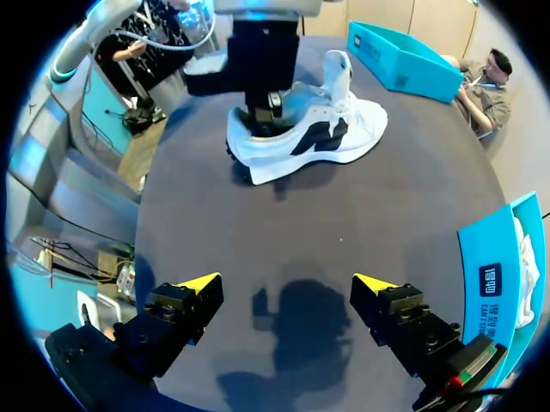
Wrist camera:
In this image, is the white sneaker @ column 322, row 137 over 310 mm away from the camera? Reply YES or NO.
NO.
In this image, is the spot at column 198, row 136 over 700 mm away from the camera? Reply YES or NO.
NO.
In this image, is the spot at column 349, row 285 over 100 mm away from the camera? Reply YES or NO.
YES.
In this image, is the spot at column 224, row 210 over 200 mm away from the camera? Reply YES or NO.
YES.
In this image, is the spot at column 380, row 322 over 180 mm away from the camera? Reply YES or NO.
NO.
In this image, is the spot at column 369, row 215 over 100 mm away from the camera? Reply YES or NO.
YES.
